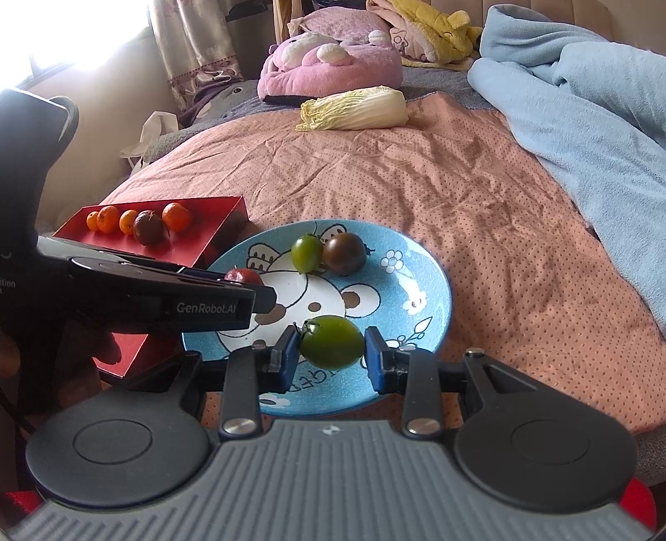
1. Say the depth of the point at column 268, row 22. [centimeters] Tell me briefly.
About 147.0 centimeters from the camera.
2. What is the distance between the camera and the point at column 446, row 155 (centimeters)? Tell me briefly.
The depth is 40.8 centimeters.
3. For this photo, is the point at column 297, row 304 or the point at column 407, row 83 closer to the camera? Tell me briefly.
The point at column 297, row 304 is closest.
